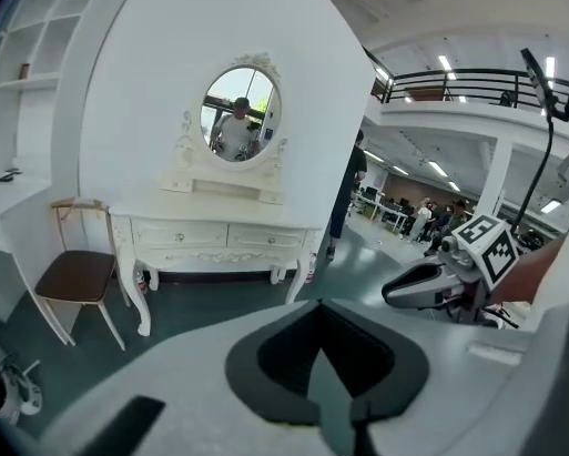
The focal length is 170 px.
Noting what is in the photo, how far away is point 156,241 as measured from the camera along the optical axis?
643 millimetres

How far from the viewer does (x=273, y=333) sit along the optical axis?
0.07 meters

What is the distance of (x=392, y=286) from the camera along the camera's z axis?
0.674 ft

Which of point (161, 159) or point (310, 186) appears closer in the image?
point (161, 159)

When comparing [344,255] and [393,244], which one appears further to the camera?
[393,244]

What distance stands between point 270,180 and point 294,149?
0.29 metres

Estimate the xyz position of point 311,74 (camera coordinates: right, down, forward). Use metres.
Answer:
(0.147, -1.087, 0.919)

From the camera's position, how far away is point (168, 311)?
1.01 meters

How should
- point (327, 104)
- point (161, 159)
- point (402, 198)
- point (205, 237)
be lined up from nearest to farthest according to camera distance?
point (205, 237) < point (161, 159) < point (327, 104) < point (402, 198)

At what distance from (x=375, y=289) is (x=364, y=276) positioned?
0.25 m

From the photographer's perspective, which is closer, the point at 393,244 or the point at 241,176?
the point at 241,176

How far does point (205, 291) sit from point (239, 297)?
0.27 m

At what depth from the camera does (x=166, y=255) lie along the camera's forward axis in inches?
26.80

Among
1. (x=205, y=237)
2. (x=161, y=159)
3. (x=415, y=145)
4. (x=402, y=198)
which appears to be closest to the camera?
(x=205, y=237)

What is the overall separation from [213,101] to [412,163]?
5670 mm

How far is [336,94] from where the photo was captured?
1.05 metres

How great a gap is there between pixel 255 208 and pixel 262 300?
0.81 m

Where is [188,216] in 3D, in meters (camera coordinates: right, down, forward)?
(-0.402, -0.043, 0.666)

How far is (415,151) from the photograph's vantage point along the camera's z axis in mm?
3445

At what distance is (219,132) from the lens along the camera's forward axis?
0.96 meters

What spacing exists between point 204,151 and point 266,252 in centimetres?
71.4

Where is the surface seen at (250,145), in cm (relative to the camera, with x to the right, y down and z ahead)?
(-24.2, -54.5, 105.7)

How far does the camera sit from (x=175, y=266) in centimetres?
122.9
